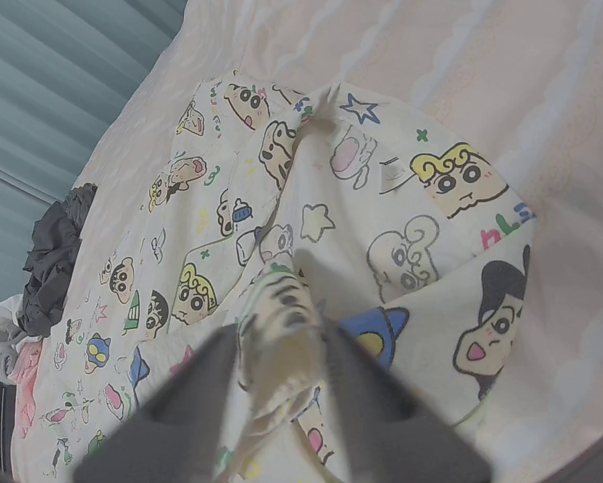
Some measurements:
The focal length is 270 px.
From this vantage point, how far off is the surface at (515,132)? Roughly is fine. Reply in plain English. In this image, the depth of the surface at (515,132) is roughly 108 millimeters.
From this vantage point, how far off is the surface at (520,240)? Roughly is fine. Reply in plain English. In this image, the depth of the surface at (520,240) is roughly 89 millimeters.
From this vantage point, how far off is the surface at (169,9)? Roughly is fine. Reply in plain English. In this image, the depth of the surface at (169,9) is roughly 1009 millimeters.
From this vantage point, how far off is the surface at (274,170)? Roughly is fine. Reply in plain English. In this image, the depth of the surface at (274,170) is roughly 178 millimeters.
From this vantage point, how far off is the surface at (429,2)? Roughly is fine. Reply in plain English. In this image, the depth of the surface at (429,2) is roughly 150 millimeters.
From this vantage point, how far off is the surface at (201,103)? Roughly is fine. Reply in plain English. In this image, the depth of the surface at (201,103) is roughly 236 millimeters.
